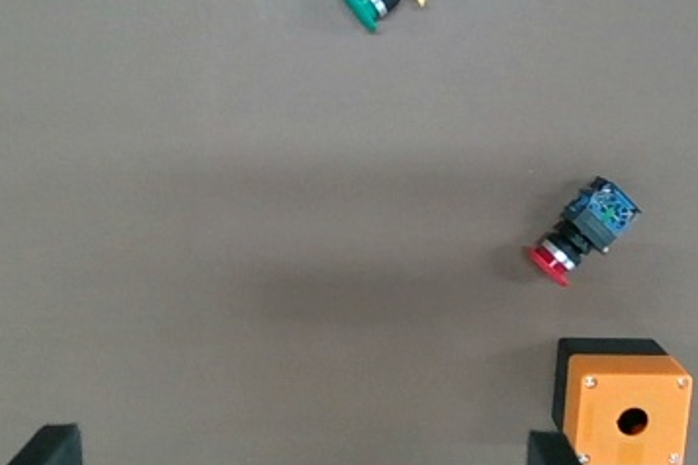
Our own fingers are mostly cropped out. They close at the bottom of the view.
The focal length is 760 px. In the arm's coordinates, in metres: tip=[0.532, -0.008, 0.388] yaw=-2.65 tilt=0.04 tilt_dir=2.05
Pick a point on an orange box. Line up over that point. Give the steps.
Orange box: pixel (622, 393)
Where the gripper would land: (340, 169)
Offset right in the image ~ 0.191 m
Offset up in the image ~ -0.150 m
Image right, in the arm's axes = (cos(yaw), sin(yaw)) = (cos(-2.65), sin(-2.65)) = (-0.882, -0.472)
Image up, in the arm's axes = (-sin(yaw), cos(yaw)) = (0.472, -0.882)
Move = offset right * image right + offset up * image up = 0.191 * (-0.882, -0.472) + (-0.150) * (0.472, -0.882) = (-0.239, 0.042) m
Target = tip + move = (0.532, -0.008) + (-0.239, 0.042) = (0.293, 0.034) m
Distance to move = sqrt((-0.239)**2 + 0.042**2) = 0.243 m
Lined up already (within 0.02 m)? 0.243 >= 0.02, so no
